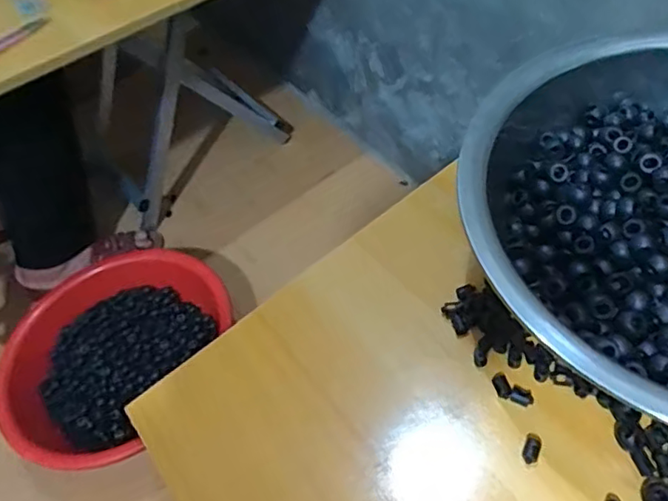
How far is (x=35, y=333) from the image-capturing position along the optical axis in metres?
0.964

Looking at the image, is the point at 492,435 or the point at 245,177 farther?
the point at 245,177

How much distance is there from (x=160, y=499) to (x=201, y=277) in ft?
1.107

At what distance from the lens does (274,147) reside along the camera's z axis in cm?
124.6

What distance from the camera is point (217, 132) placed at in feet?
4.183

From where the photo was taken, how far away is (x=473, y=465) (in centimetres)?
37.0

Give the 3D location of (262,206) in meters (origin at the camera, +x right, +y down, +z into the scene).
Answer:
(-0.143, -0.096, 1.219)

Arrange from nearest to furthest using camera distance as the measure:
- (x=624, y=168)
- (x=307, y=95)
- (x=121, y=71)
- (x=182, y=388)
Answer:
(x=624, y=168), (x=182, y=388), (x=121, y=71), (x=307, y=95)

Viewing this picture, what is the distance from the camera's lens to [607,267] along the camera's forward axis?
374mm

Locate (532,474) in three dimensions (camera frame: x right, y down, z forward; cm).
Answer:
(12.4, 13.7, 35.9)

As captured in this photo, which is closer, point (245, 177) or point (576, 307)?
point (576, 307)

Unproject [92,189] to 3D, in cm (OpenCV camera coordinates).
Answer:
(-49.4, -13.2, 124.9)

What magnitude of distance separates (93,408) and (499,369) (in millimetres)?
730

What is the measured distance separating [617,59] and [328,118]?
86.4 cm

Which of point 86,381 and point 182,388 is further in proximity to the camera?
point 86,381

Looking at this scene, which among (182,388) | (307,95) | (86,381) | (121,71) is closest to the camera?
(182,388)

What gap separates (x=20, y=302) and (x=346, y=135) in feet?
2.247

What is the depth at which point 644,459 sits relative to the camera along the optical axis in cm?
34.8

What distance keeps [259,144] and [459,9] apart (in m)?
0.594

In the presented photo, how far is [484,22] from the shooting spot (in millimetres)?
742

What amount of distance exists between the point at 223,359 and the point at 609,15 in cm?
52.4

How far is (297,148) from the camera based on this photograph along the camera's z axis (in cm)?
123.5

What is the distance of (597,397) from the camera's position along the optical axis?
0.374 meters
